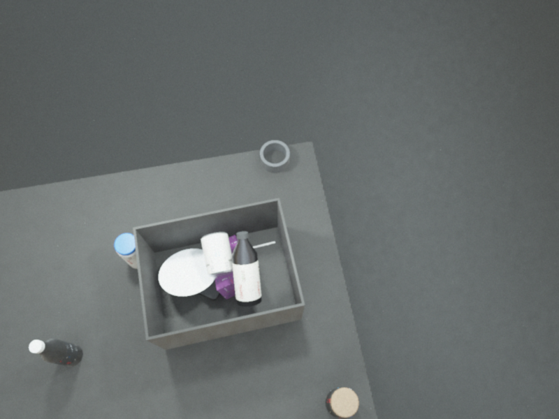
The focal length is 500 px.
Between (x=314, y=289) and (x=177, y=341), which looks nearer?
(x=177, y=341)

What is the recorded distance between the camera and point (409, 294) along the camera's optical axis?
229.3 centimetres

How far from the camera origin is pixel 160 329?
1.383 meters

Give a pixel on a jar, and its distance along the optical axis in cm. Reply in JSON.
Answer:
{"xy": [342, 402], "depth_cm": 124.3}

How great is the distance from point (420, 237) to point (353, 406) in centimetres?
130.5

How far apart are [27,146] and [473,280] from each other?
2315mm

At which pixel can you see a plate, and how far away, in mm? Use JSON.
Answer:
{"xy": [185, 273], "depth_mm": 1424}

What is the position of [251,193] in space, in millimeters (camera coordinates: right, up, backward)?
(-89, 51, -1605)

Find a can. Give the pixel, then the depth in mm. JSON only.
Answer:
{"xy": [217, 254], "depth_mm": 1333}

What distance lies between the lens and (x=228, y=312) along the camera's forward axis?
1462mm

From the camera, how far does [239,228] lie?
1.491 m

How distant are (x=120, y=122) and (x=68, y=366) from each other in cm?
154.1

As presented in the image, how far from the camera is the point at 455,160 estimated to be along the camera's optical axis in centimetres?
254.8

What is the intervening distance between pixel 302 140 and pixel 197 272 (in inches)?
52.57

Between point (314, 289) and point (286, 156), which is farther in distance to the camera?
point (286, 156)

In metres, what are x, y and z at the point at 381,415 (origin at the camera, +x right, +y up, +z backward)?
(0.432, -0.871, -2.103)

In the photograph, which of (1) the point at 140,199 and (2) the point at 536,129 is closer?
(1) the point at 140,199

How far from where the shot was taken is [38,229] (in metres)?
1.561

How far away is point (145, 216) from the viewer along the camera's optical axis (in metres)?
1.576

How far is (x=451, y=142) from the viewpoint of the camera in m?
2.587
